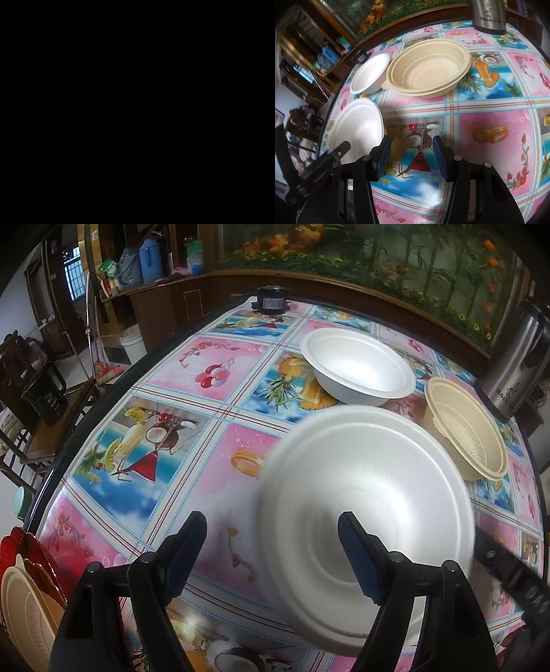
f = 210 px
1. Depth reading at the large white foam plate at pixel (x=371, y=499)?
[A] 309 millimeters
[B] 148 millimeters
B
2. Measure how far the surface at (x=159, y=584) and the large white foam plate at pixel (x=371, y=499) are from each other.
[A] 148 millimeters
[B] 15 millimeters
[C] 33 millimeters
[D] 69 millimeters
A
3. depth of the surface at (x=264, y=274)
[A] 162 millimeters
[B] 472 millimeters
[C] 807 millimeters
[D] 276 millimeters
C
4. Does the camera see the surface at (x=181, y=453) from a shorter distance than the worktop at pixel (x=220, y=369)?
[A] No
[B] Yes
B
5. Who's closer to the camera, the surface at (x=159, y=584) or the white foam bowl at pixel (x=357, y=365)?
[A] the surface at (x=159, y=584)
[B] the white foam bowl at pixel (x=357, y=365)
A
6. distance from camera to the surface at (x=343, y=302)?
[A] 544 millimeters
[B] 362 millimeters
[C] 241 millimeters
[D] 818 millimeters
D
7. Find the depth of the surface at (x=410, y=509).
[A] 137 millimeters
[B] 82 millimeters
A
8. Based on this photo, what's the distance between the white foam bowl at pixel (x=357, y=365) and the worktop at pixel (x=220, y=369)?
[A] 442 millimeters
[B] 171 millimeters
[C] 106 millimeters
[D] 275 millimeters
B
